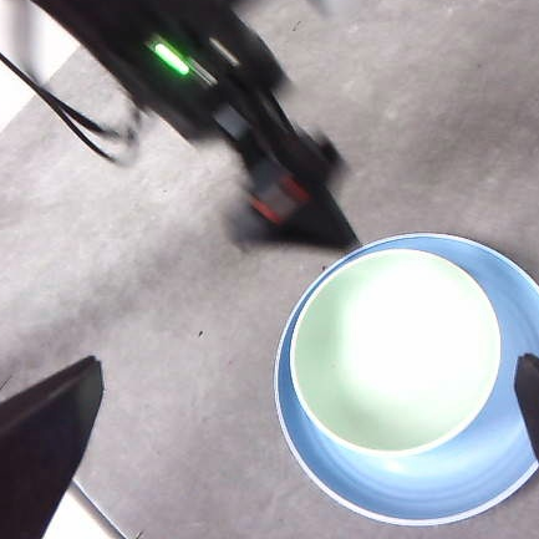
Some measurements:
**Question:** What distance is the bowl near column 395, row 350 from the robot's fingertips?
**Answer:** 296 mm

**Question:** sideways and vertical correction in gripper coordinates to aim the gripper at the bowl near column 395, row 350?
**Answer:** right by 63 mm, then down by 152 mm

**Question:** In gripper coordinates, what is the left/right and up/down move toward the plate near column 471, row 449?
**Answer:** right by 103 mm, then down by 185 mm

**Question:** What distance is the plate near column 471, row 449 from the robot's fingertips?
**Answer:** 279 mm

